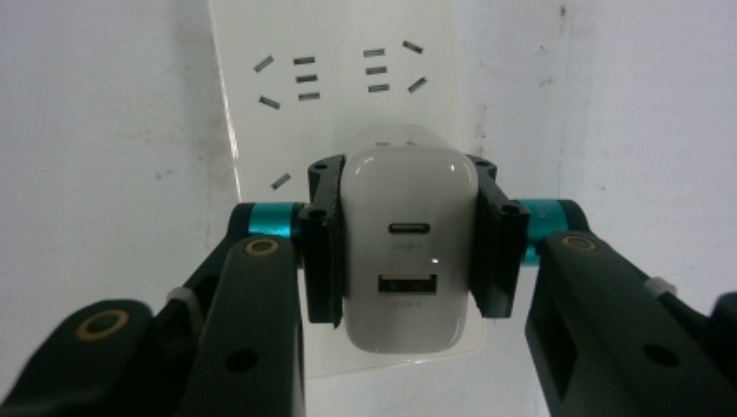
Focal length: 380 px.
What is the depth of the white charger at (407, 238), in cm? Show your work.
True size ≈ 2.8 cm
Endpoints: (346, 238), (471, 238)
Size in the image = 471 − 346 = 125 px
Distance from the camera = focal length × true size ÷ size in the image = 380 × 2.8 ÷ 125 = 8.5 cm
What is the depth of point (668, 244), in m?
0.182
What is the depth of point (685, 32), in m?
0.175
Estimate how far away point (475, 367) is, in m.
0.179
